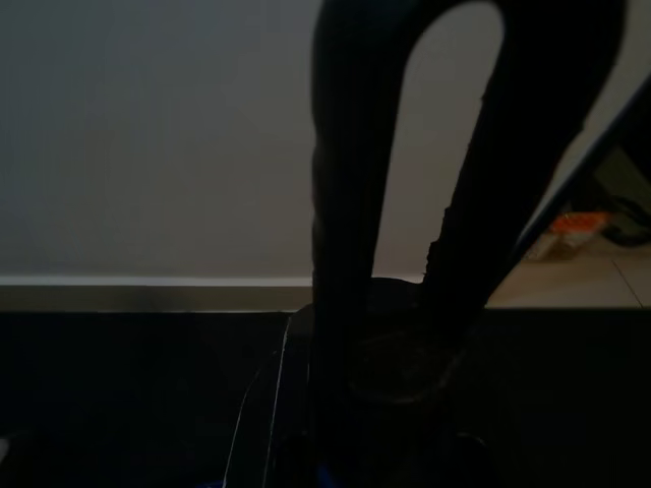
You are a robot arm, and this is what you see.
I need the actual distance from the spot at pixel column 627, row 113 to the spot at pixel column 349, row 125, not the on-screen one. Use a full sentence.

The straight-line distance between the spot at pixel column 627, row 113 and the spot at pixel column 349, row 125 is 65.0 centimeters.

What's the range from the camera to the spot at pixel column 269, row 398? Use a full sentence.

From the lens, the spot at pixel column 269, row 398 is about 6.8 centimeters away.

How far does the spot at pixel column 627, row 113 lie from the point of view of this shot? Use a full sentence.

In this image, the depth of the spot at pixel column 627, row 113 is roughly 54.5 centimeters.

